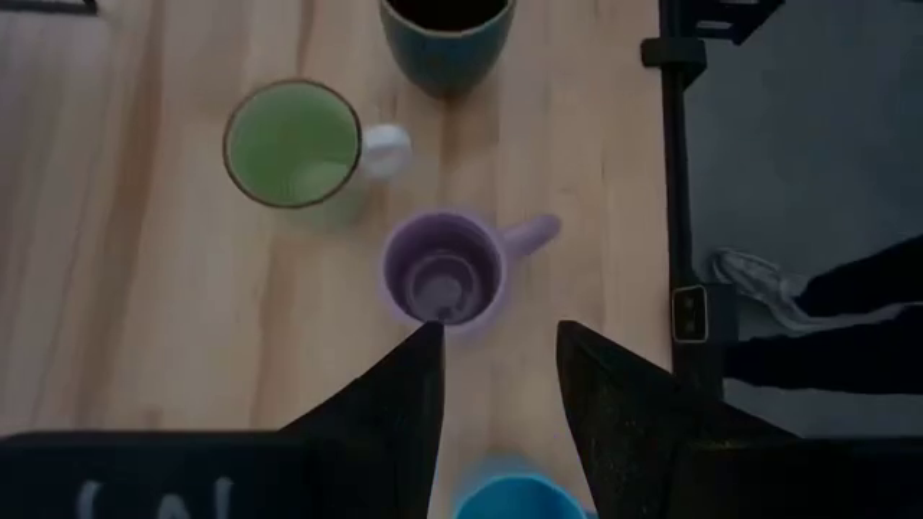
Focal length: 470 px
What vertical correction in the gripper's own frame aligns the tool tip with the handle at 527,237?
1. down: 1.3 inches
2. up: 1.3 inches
1. down: 1.3 inches
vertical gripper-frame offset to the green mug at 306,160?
Up: 0.2 inches.
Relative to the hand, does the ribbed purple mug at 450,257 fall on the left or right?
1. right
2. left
2. left
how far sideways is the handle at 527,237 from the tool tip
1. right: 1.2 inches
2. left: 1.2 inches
1. right: 1.2 inches
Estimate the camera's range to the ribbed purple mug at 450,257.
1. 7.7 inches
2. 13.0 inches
2. 13.0 inches
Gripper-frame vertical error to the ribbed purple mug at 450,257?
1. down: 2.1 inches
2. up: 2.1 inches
1. down: 2.1 inches
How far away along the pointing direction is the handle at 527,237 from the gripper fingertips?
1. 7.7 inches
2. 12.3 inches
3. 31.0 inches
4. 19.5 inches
1. 7.7 inches
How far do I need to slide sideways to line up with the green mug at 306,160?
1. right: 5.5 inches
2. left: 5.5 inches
2. left: 5.5 inches
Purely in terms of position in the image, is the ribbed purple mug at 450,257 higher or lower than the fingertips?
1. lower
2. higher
2. higher
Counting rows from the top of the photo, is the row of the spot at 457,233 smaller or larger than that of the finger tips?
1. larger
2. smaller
2. smaller
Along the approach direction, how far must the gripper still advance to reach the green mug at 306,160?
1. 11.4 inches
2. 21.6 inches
1. 11.4 inches
